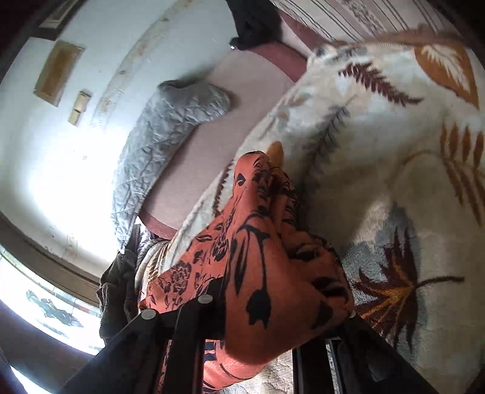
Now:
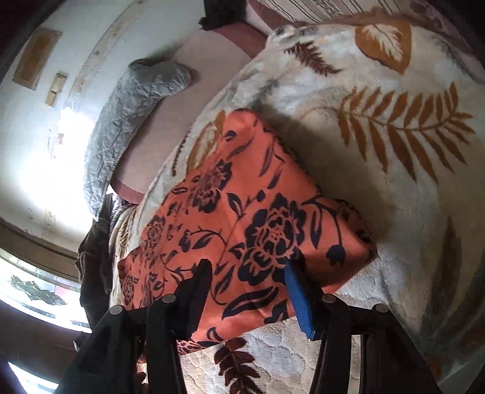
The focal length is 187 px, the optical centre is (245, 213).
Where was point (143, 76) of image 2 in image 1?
[176, 98]
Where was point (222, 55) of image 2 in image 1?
[263, 78]
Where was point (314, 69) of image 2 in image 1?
[386, 97]
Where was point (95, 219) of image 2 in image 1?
[121, 251]
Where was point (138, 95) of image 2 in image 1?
[171, 119]
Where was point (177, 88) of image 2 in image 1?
[215, 112]
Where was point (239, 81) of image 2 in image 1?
[288, 107]
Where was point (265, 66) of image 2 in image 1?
[320, 91]
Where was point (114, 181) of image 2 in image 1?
[143, 213]
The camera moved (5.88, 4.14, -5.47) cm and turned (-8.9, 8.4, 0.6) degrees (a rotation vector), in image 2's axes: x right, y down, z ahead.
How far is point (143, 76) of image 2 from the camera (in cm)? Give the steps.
Same point in image 1: (176, 98)
Lens distortion: too large to triangulate
Estimated depth ≈ 37.5 cm
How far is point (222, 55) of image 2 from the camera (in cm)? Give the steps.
Same point in image 1: (263, 78)
Lens distortion: too large to triangulate
Estimated depth ≈ 41.2 cm
